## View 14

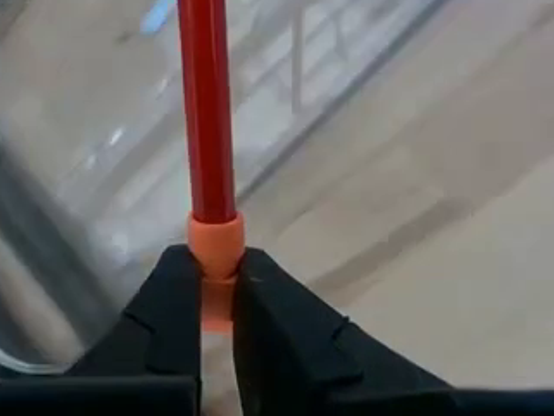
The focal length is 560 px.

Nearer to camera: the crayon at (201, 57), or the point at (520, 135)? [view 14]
Looking at the crayon at (201, 57) and the point at (520, 135), what sits nearer the lens is the crayon at (201, 57).

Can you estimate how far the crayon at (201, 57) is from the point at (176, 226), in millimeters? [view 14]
As the crow flies, the point at (176, 226) to the crayon at (201, 57) is 206 mm.

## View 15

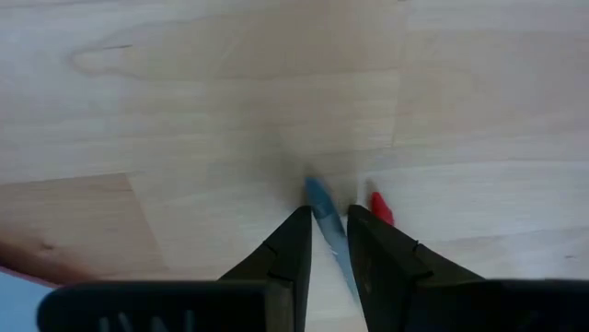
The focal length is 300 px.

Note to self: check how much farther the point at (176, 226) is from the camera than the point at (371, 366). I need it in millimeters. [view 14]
The depth gap between the point at (371, 366) and the farther point at (176, 226) is 220 mm.

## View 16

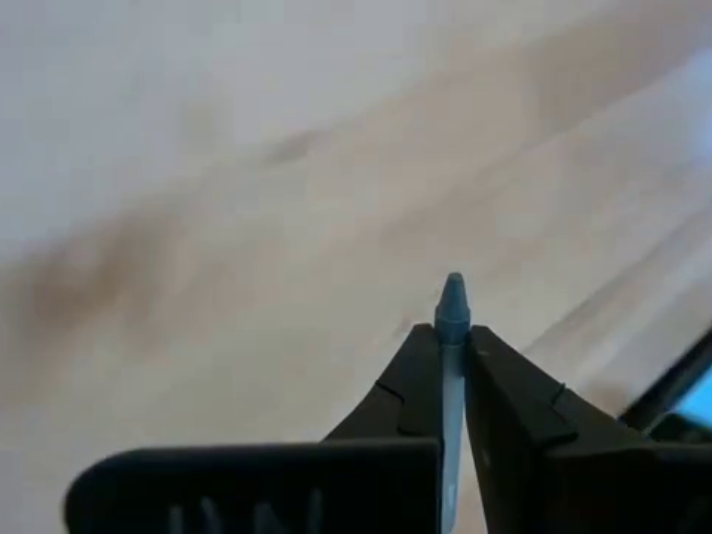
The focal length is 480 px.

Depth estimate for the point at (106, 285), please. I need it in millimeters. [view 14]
The distance from the camera to the point at (106, 285) is 293 mm.

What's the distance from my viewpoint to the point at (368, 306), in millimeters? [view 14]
Measured from the camera, the point at (368, 306) is 284 mm away.

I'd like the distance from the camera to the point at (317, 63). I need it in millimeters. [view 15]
The z-distance from the camera to the point at (317, 63) is 84 mm.

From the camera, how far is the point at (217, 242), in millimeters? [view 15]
From where the picture was taken, the point at (217, 242) is about 119 mm away.

